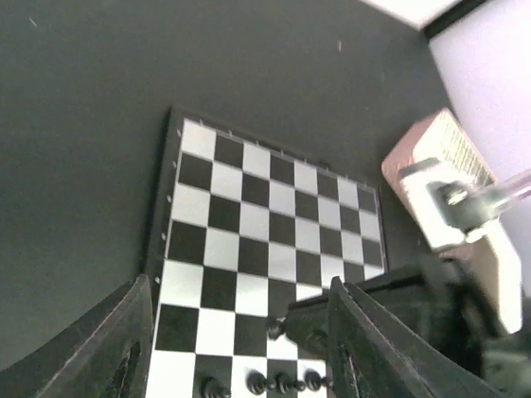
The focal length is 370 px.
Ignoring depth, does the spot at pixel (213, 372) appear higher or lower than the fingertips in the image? Lower.
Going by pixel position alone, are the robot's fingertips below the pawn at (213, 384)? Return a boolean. False.
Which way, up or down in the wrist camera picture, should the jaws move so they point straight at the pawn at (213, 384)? Down.
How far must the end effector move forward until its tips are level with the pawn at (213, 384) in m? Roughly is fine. ~0.10 m.
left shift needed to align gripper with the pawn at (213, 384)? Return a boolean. True
